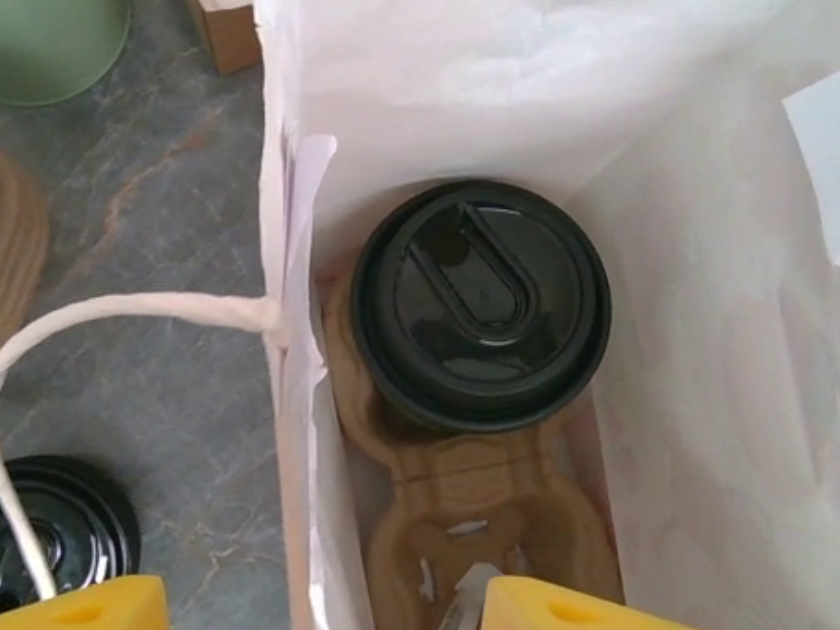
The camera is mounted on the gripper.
To approach the black lid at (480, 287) from its side facing toward the gripper, should you come in from the right or left, in the camera's view?
=> Left.
Which side of the black lid is its far side from the gripper, right or left, as the camera sees it?
=> Right.
Which way should I slide the crop box to centre the paper bag at (600, 56), left or right?
=> Right.
